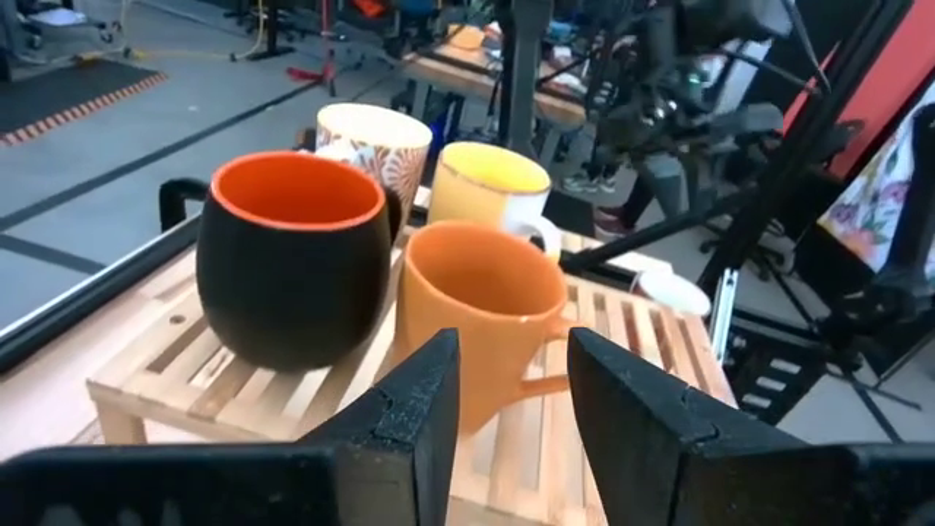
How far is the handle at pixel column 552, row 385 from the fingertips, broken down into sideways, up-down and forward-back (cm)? 3.5 cm right, 9.8 cm down and 13.1 cm forward.
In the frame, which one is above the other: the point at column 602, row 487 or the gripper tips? The gripper tips.
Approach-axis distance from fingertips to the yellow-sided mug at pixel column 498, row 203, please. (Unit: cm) 22.9 cm.
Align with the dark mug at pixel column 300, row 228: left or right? Left.
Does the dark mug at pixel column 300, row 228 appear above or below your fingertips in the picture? Above.
